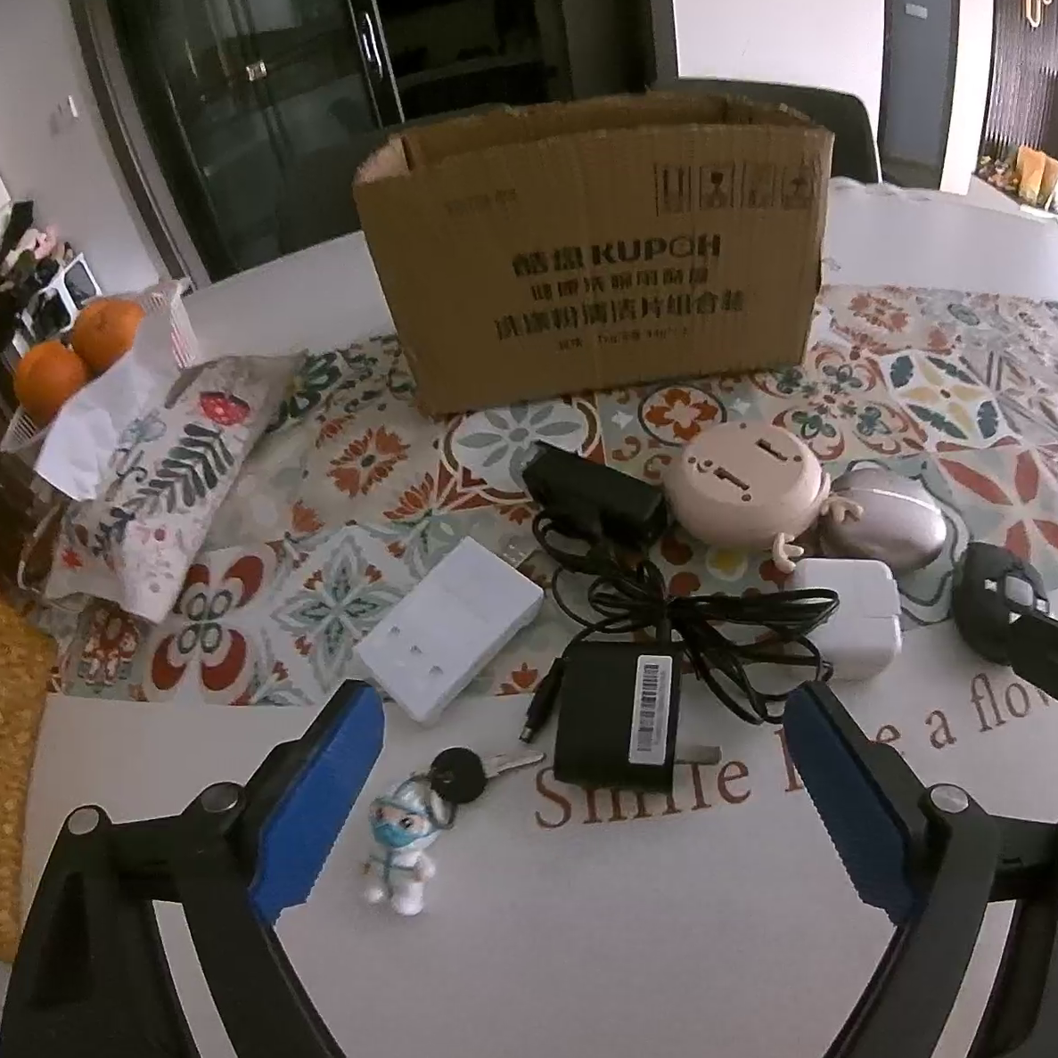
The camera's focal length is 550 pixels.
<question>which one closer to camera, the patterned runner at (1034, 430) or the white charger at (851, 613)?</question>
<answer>The white charger</answer>
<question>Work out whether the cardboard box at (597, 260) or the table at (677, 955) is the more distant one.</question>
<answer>The cardboard box</answer>
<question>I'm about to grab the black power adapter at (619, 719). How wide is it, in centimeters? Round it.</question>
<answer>Roughly 4 centimeters</answer>
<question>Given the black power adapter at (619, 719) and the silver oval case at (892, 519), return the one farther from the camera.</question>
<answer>The silver oval case</answer>
